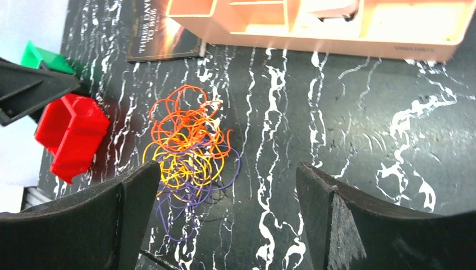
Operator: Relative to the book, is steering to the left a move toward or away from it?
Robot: Toward.
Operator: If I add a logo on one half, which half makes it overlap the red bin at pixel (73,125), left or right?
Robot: Left.
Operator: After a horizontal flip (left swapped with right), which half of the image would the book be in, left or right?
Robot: Right.
